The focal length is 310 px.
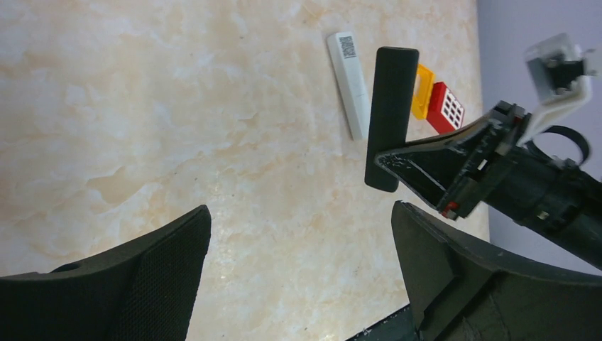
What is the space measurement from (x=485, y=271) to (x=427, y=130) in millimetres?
542

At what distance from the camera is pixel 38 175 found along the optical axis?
230 millimetres

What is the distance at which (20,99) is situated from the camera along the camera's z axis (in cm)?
22.5

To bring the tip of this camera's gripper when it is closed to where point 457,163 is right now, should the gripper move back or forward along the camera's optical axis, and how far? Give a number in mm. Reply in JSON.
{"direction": "forward", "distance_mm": 118}

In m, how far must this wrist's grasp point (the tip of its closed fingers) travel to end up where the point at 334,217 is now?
0.28

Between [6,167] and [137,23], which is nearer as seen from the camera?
[6,167]

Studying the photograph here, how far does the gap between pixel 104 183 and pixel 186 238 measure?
0.628 ft

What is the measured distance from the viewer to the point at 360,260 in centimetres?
45.4

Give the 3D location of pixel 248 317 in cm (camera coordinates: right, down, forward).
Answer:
(-6.3, 16.2, 33.7)

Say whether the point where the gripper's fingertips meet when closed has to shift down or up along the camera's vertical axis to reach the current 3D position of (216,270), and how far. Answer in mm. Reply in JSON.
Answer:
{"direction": "down", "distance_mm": 84}

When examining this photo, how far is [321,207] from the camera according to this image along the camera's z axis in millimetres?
409

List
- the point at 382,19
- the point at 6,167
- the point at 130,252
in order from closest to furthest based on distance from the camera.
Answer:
the point at 130,252 → the point at 6,167 → the point at 382,19

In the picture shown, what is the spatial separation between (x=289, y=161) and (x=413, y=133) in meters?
0.28

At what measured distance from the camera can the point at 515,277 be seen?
0.07 meters

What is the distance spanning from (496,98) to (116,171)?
0.84 meters

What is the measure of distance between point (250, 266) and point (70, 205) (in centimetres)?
17.9

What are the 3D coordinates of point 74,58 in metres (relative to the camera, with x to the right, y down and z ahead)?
(-0.187, -0.091, 0.245)

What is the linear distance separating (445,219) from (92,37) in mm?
629

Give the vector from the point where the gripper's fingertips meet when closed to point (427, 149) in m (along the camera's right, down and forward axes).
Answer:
(0.112, -0.039, 0.133)

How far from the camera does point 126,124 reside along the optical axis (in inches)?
10.55

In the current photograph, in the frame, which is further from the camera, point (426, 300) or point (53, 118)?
point (53, 118)

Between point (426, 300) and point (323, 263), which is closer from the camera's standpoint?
point (426, 300)

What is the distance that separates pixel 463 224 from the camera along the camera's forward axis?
66.3 centimetres

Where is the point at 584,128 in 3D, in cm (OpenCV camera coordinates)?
(59.2, -8.8, 64.5)

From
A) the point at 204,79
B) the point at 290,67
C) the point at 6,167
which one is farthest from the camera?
the point at 290,67

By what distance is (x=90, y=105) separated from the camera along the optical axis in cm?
25.1

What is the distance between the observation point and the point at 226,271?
0.32 metres
